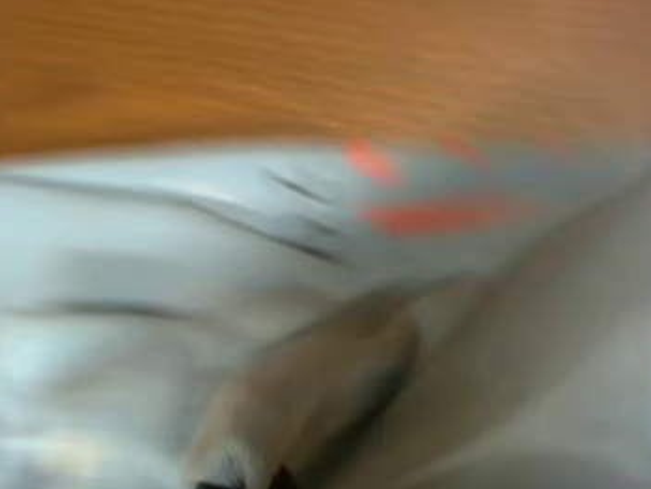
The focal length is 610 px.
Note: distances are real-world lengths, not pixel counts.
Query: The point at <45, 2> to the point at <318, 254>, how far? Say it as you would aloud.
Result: one hundred fifty millimetres
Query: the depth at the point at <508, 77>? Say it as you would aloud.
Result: one hundred ninety-four millimetres
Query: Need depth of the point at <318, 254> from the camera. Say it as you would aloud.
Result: two hundred six millimetres
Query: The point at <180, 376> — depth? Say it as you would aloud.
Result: two hundred six millimetres
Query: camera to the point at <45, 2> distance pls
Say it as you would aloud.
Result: two hundred thirty-two millimetres
